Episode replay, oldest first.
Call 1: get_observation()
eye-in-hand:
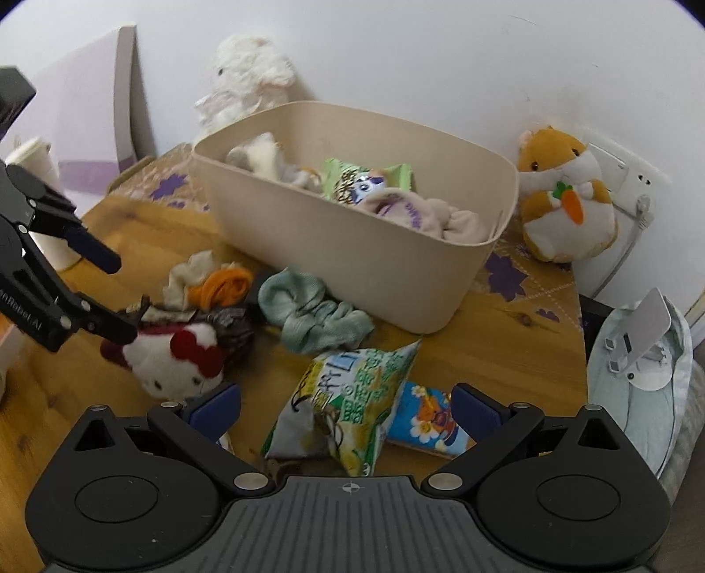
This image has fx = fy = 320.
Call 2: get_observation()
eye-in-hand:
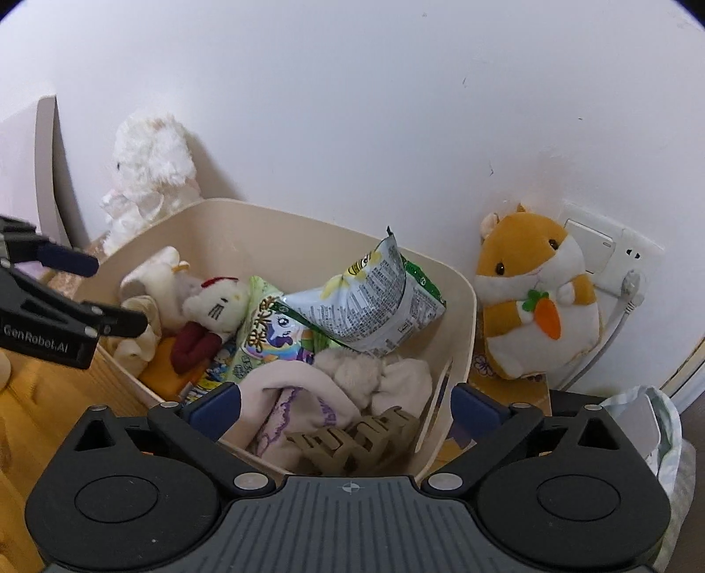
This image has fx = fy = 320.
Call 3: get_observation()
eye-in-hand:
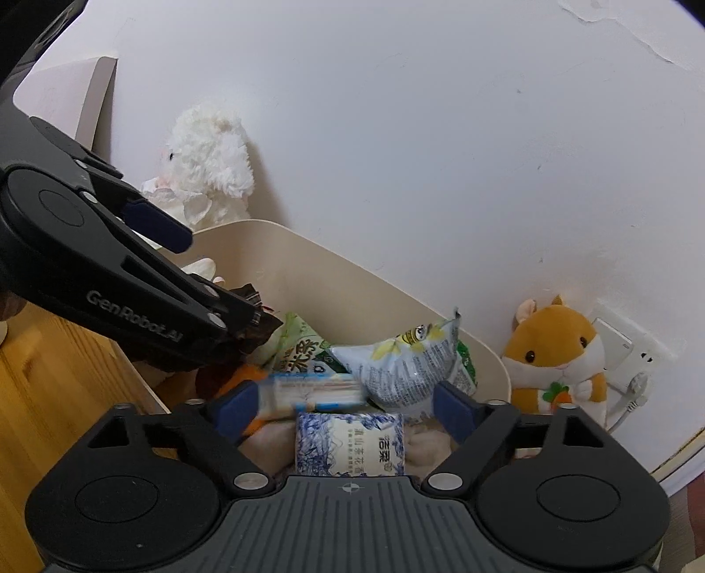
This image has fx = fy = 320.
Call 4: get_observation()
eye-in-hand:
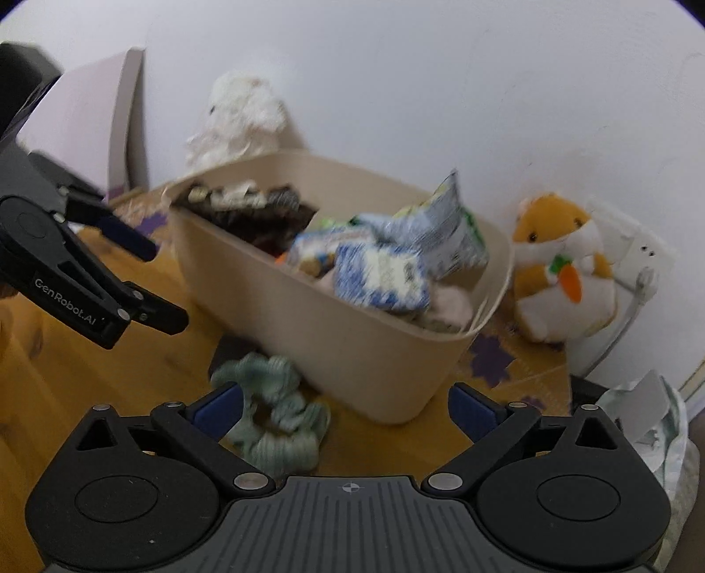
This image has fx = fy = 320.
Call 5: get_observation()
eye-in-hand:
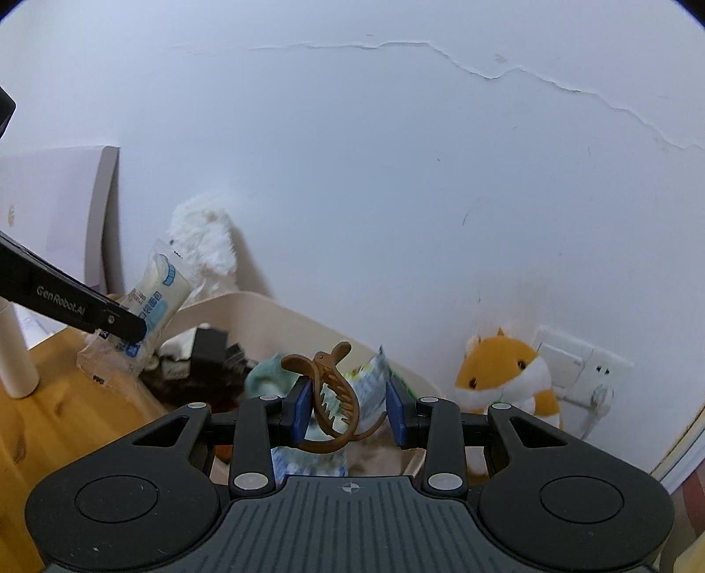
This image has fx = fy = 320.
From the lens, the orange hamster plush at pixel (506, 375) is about 12.5 inches away.
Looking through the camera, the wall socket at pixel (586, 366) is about 13.9 inches away.
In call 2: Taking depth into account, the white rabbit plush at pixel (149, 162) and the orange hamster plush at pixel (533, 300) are 15.3 inches apart.
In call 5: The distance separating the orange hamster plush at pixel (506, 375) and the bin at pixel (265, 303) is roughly 11.1 inches.
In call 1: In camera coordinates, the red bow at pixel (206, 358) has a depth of 8.5 inches.
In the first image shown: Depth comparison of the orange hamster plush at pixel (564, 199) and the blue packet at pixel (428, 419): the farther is the orange hamster plush.
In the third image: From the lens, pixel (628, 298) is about 10.7 inches away.
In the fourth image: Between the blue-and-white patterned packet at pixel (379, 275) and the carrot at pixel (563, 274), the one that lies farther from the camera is the carrot.
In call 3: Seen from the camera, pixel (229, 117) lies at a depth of 10.9 inches.
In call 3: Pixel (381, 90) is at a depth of 10.4 inches.
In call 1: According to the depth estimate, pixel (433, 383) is 9.9 inches from the camera.
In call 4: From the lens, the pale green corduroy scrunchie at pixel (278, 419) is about 8.6 inches away.
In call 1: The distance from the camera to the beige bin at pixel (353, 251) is 9.4 inches.
